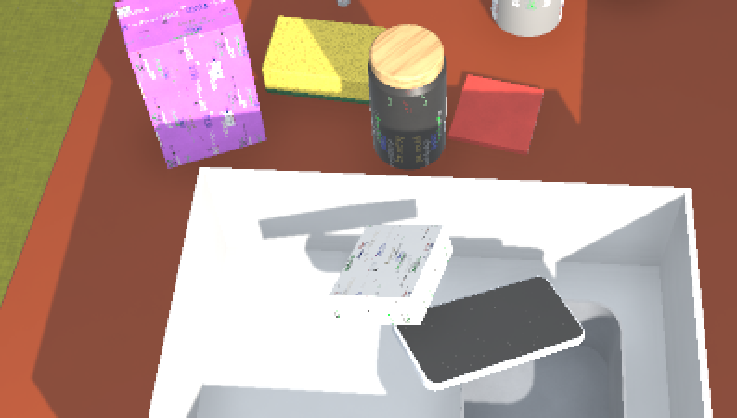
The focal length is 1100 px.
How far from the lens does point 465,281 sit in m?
0.973

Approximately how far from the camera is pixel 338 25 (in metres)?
1.099

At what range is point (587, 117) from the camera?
3.502 feet

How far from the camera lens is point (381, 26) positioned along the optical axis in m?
1.097

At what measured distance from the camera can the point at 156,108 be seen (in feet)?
3.227

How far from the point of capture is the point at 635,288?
0.960 m

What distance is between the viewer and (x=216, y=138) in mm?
1044

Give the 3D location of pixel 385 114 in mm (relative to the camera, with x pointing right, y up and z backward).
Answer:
(15, 84, -976)

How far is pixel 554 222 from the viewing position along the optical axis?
925mm

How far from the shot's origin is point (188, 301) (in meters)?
0.872
